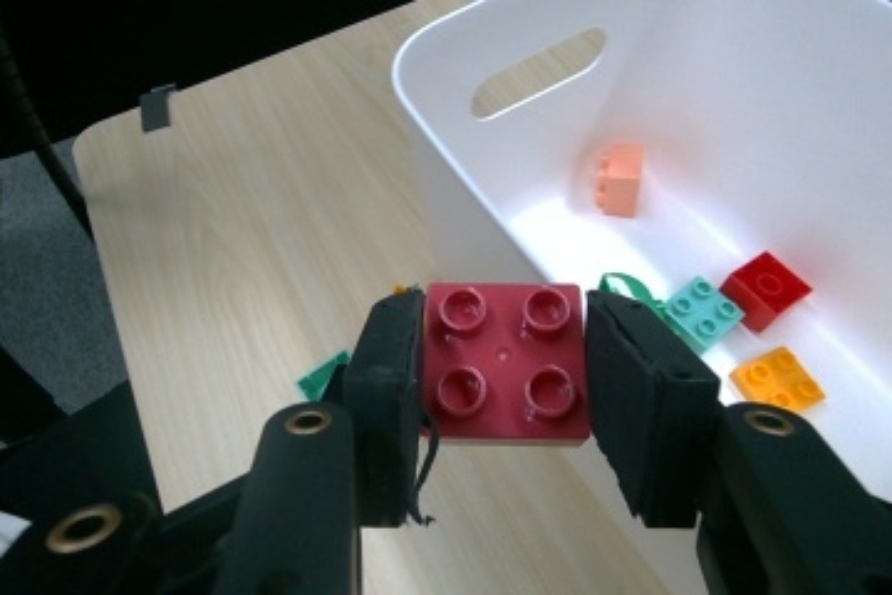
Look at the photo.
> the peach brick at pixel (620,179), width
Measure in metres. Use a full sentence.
For the peach brick at pixel (620,179), the width is 0.026 m.
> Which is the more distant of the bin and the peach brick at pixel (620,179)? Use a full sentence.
Out of the bin and the peach brick at pixel (620,179), the one further from the camera is the peach brick.
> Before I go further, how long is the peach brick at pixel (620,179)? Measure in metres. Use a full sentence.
The estimate for the length of the peach brick at pixel (620,179) is 0.042 m.
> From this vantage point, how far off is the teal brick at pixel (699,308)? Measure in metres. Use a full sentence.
Looking through the camera, the teal brick at pixel (699,308) is about 0.283 m away.
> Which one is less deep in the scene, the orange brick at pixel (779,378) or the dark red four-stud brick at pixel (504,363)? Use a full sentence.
Of the dark red four-stud brick at pixel (504,363) and the orange brick at pixel (779,378), the one nearer the lens is the dark red four-stud brick.
